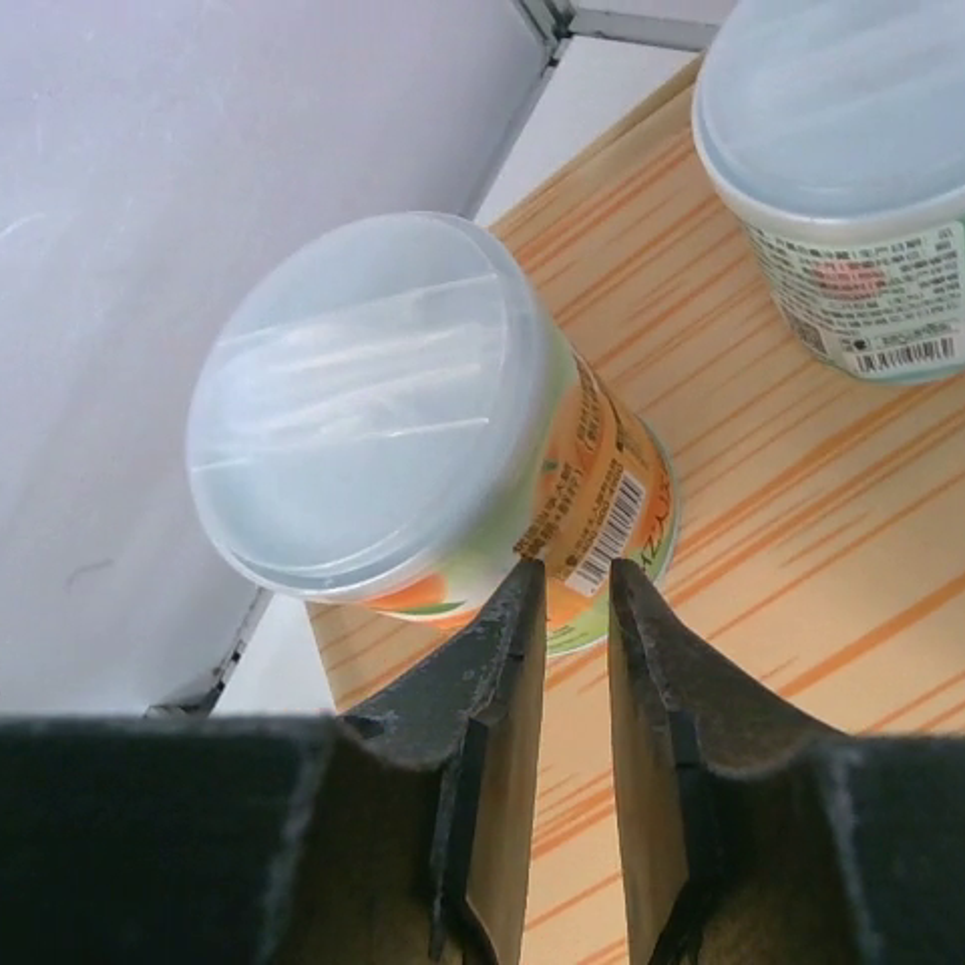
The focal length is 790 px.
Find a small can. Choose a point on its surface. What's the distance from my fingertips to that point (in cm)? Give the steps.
Where the fingertips would meet: pixel (573, 571), depth ≈ 14.9 cm
Small can: pixel (401, 431), depth ≈ 13.1 cm
Ahead = object depth - fingertip depth = 13.1 - 14.9 = -1.8 cm
Right of the fingertips ≈ -2.9 cm
Down from the fingertips ≈ -2.5 cm
Total distance = √(ahead² + right² + down²) = √((-1.8)² + (-2.9)² + (-2.5)²) = 4.2 cm
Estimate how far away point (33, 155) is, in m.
0.472
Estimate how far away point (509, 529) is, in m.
0.137
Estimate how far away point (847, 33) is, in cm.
13.6
